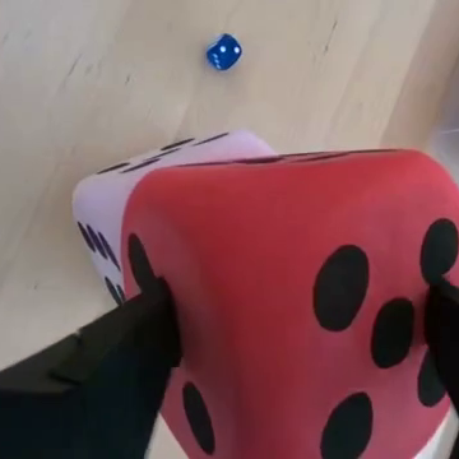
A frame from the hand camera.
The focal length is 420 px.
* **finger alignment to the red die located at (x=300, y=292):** Left: 0.4 cm and up: 1.7 cm.
